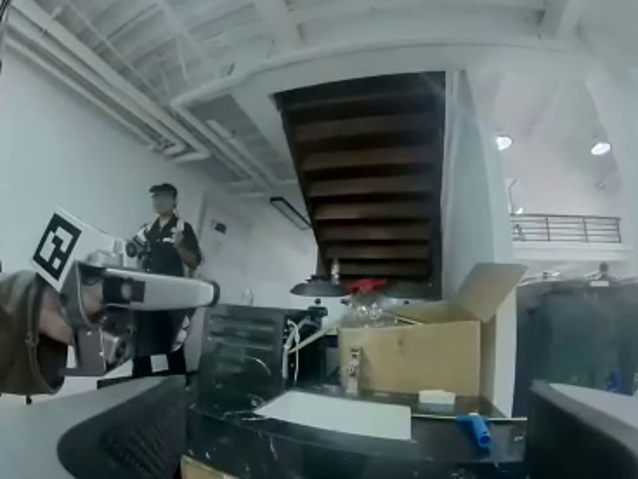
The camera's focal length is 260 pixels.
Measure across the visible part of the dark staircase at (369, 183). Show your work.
Physical size ~ 131.3 cm
Endpoints: (299, 183), (441, 183)
Size in pixels = 441 - 299 = 142 px
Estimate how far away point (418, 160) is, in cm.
207.8
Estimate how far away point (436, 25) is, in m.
1.25
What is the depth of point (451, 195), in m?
2.31
